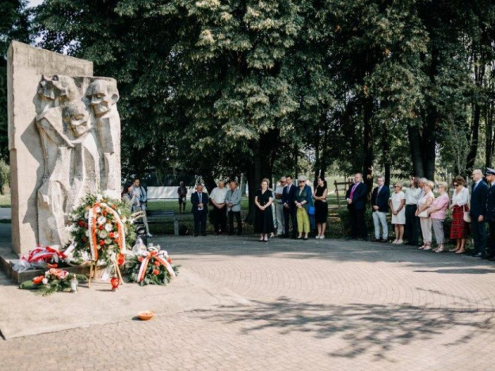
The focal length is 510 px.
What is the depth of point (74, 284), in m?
8.516
